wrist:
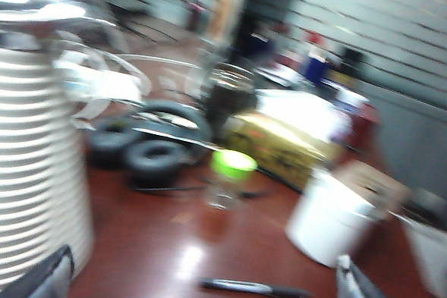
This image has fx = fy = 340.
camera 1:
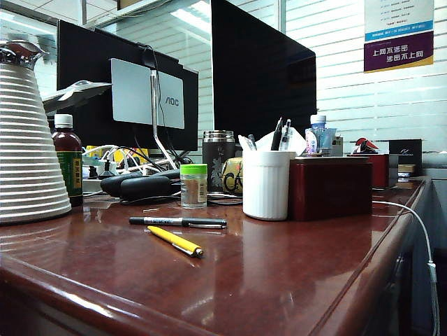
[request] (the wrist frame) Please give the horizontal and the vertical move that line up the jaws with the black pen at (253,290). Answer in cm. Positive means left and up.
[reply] (-2.7, -28.5)
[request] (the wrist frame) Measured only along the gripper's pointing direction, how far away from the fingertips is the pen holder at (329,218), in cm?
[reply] 27.8
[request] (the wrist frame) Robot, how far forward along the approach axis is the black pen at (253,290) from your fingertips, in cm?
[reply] 19.5
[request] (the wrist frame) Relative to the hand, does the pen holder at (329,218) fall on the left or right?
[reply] right
